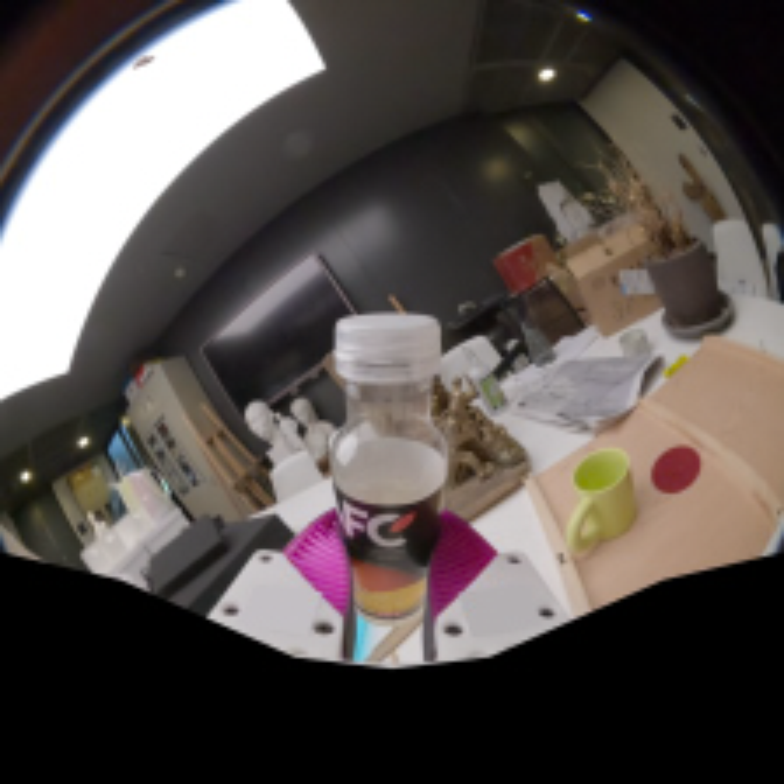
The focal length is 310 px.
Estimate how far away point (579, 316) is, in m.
1.790
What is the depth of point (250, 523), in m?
0.908
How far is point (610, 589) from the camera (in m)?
0.211
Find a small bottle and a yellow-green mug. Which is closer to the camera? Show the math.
Small bottle: at (386, 460), depth ≈ 9.4 cm
Yellow-green mug: at (607, 509), depth ≈ 26.4 cm
Depths: 9.4 < 26.4
Answer: small bottle
